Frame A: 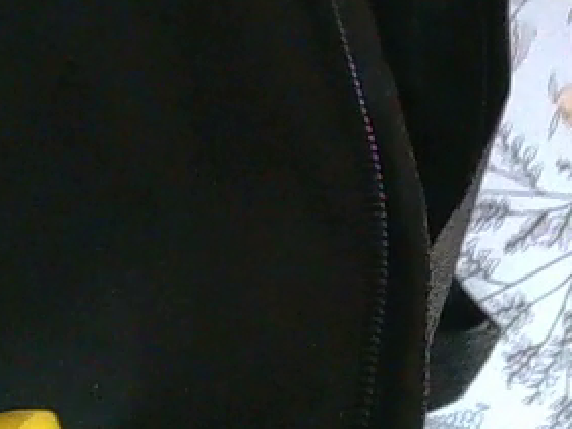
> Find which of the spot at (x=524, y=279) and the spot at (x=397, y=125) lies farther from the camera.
The spot at (x=524, y=279).
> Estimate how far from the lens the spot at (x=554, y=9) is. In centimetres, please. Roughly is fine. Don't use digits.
Twenty-four centimetres.
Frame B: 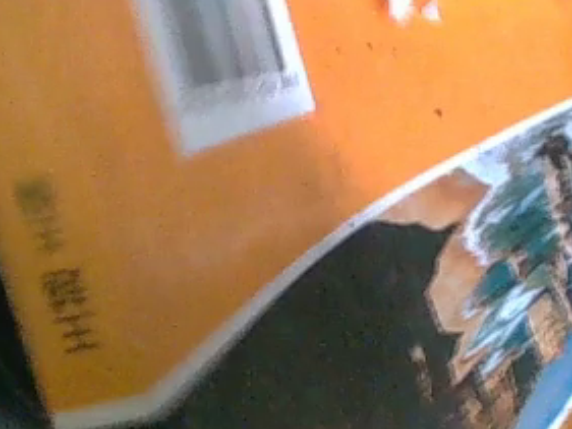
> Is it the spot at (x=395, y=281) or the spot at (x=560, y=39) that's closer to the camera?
The spot at (x=395, y=281).
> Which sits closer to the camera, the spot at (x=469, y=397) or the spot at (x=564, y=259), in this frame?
The spot at (x=469, y=397).
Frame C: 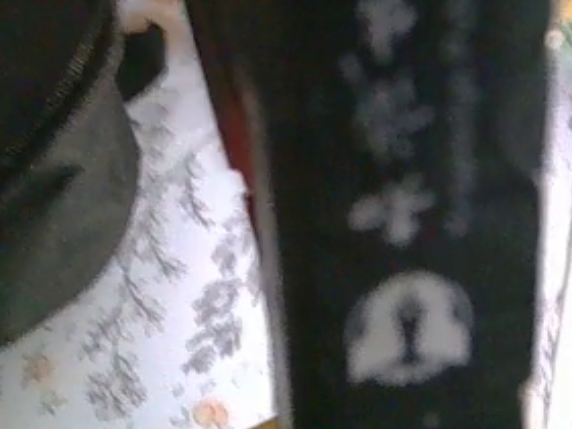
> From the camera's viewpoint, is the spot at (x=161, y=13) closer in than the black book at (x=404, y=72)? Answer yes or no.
No.
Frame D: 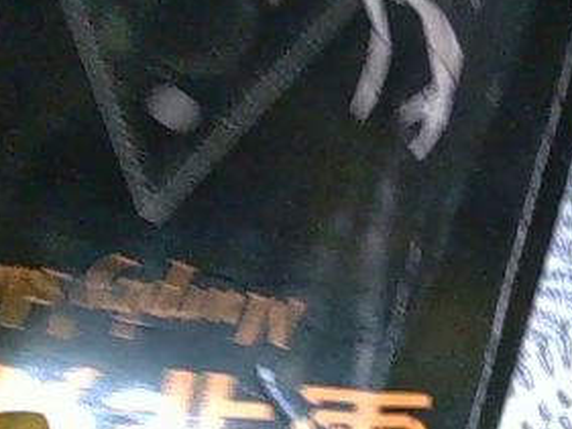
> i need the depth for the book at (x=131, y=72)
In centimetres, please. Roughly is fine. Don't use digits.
Twelve centimetres.
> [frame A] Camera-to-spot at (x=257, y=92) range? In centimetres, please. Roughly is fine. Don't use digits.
Fifteen centimetres.
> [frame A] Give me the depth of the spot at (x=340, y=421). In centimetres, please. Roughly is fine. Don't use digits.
Thirteen centimetres.
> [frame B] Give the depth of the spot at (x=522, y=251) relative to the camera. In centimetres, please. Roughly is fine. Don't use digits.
Fourteen centimetres.
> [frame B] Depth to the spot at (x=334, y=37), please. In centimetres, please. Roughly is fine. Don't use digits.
Ten centimetres.
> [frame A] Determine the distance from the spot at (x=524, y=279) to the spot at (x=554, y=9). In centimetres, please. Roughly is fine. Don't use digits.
Nine centimetres.
